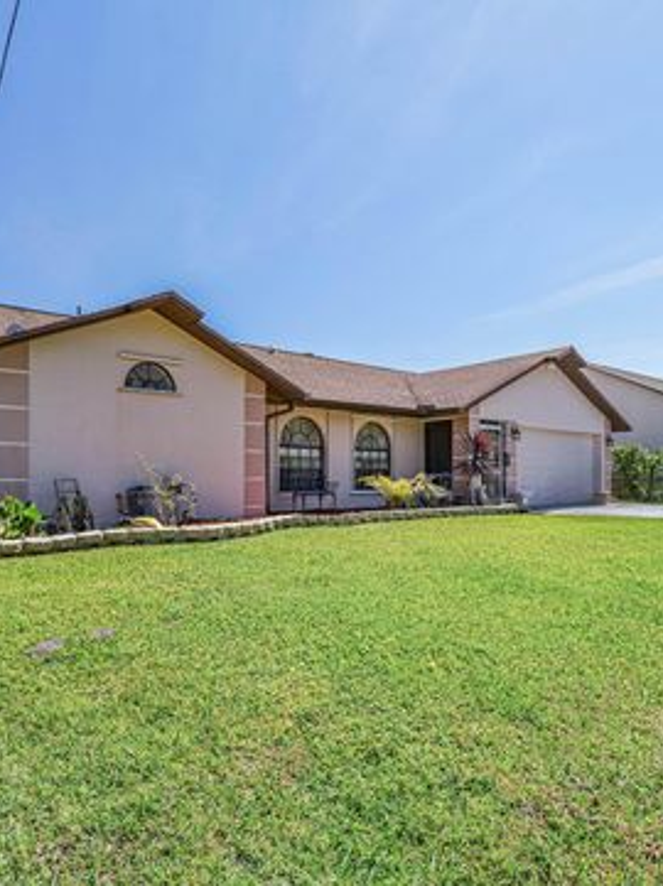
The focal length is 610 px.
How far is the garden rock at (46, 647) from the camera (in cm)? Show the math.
Opposite edges: (29, 654), (64, 642)
Physical size: about 29.0 cm
Apparent size = sqrt((64 - 29)^2 + (654 - 642)^2) = 37 px
Depth = focal length * physical size / apparent size = 610 * 29.0 / 37 = 478.1 cm
